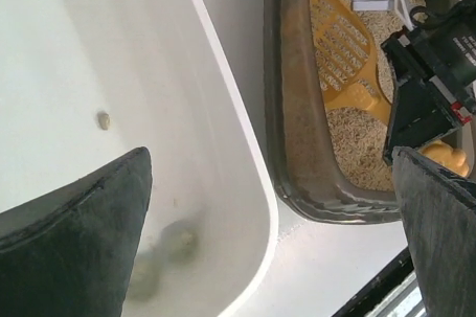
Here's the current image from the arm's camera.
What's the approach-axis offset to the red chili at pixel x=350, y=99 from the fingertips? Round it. I can't find the red chili in this picture.
gripper to the orange slotted scoop at pixel x=341, y=48: go left or go right? With respect to the fingers, the orange slotted scoop at pixel x=341, y=48 is located on the right.
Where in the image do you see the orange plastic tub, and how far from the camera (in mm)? I can't answer that: there isn't an orange plastic tub in the photo.
Give the pixel coordinates of the white tub. x=43, y=10
